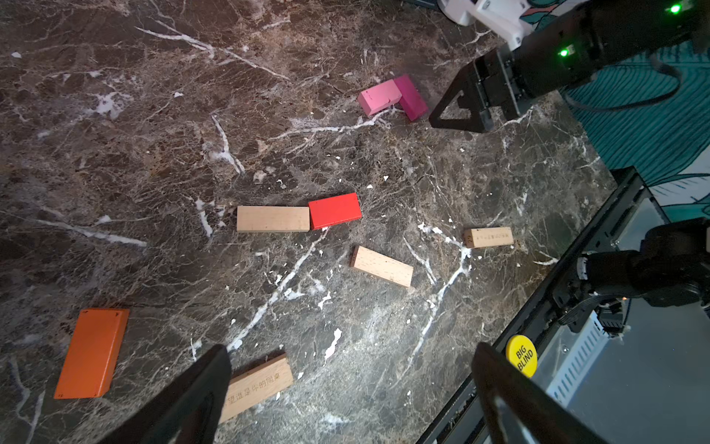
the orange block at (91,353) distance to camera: 8 in.
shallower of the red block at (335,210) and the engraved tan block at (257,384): The engraved tan block.
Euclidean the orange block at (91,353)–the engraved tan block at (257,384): 5 in.
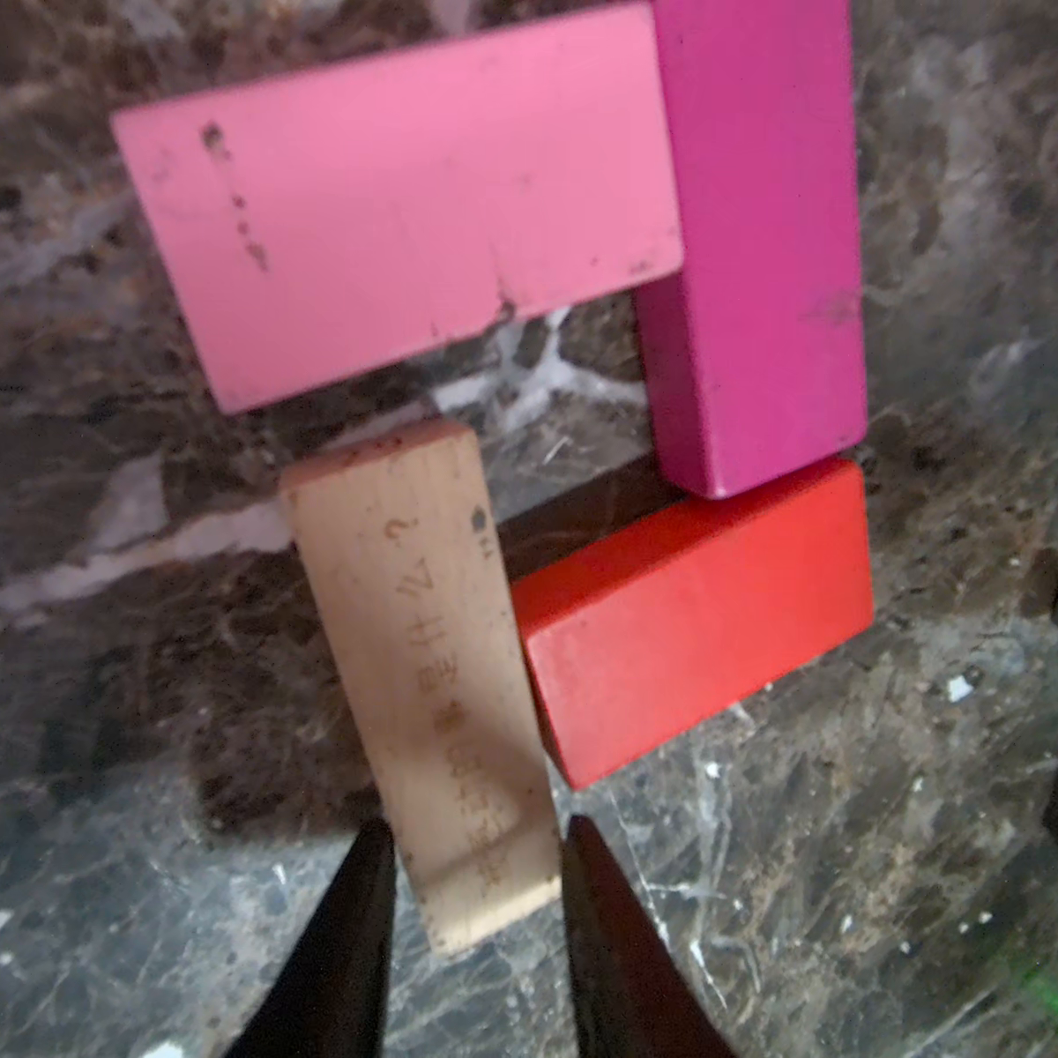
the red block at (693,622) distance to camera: 4 in.
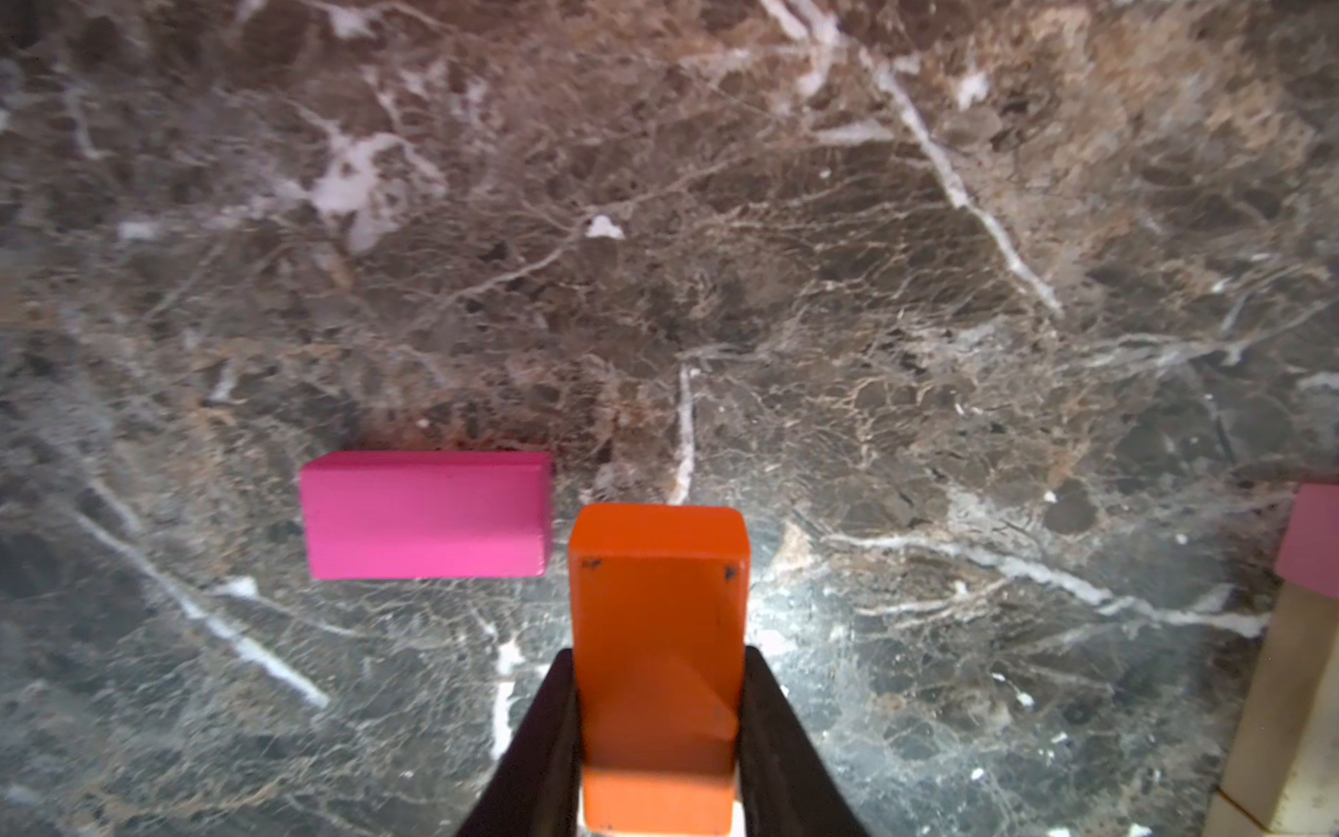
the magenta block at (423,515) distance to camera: 5 in.
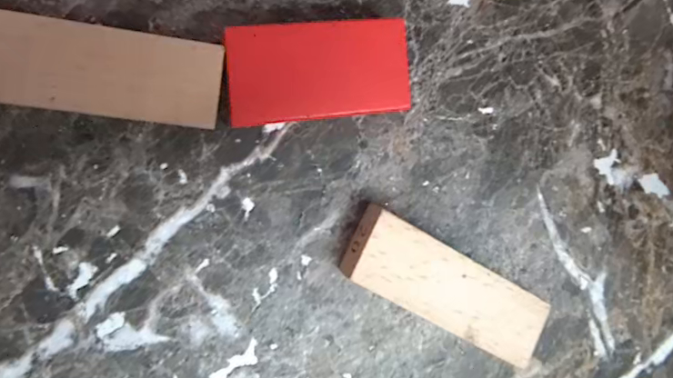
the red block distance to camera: 8 in.
